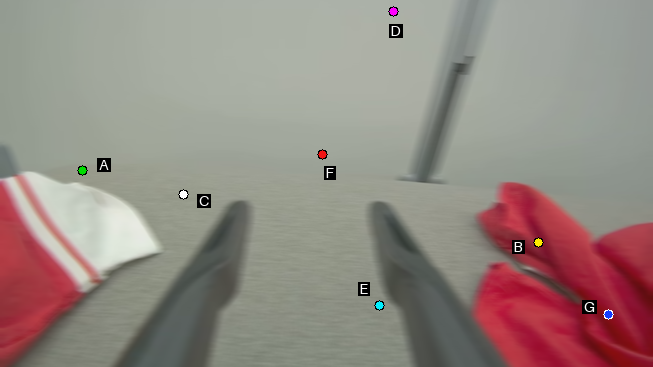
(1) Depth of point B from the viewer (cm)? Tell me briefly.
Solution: Somewhere near 26.4 centimetres.
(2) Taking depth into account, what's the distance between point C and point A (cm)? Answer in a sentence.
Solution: I'd say 15.7 centimetres.
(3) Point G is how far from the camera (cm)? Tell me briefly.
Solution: 20.8 centimetres, roughly.
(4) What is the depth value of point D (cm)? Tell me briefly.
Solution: Around 57.4 centimetres.
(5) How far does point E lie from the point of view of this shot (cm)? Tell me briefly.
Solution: Close to 22.5 centimetres.
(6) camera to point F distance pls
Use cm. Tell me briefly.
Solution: About 71.1 centimetres.
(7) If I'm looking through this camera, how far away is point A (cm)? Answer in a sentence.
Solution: The depth is 37.6 centimetres.
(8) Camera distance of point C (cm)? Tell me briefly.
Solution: 33.4 centimetres or so.
